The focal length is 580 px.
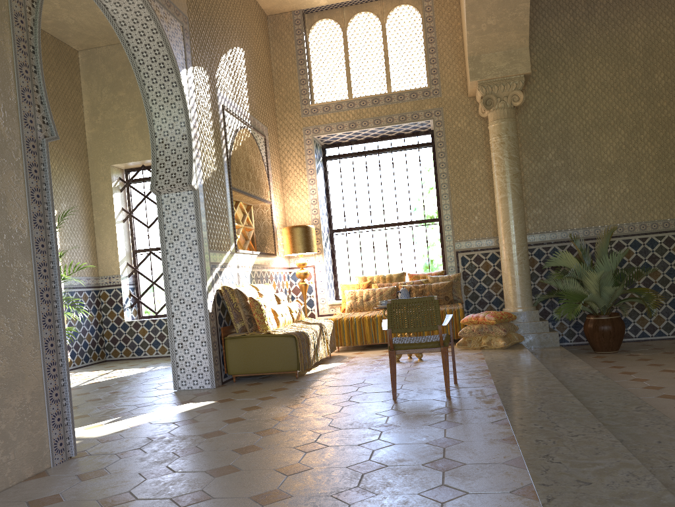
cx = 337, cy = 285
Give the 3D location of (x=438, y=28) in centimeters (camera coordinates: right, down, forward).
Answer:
(229, -583, 1321)

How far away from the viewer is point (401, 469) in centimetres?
446

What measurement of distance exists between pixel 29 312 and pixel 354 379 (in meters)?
4.79

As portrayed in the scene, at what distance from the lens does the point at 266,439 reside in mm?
5727

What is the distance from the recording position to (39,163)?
221 inches

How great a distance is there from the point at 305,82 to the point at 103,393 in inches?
330

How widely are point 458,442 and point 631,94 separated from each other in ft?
34.8

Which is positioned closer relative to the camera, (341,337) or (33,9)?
(33,9)

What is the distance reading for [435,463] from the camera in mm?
4533

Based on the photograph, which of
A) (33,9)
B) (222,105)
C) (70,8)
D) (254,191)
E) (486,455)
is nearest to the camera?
(486,455)

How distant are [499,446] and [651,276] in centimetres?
948

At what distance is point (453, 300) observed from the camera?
1271 centimetres

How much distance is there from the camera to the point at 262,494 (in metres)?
4.18

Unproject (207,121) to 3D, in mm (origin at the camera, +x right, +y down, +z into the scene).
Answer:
(-2177, -2769, 9809)

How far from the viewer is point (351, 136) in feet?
46.3

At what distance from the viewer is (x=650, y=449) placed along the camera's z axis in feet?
16.2

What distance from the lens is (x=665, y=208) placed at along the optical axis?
487 inches

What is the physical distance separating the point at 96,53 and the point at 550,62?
11.0m

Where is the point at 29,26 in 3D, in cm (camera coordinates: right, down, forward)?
(-298, -252, 565)

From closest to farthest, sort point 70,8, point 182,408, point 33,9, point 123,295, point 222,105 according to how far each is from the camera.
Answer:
point 33,9
point 182,408
point 222,105
point 70,8
point 123,295

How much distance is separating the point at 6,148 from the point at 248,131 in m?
7.00

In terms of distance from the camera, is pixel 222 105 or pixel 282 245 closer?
pixel 222 105
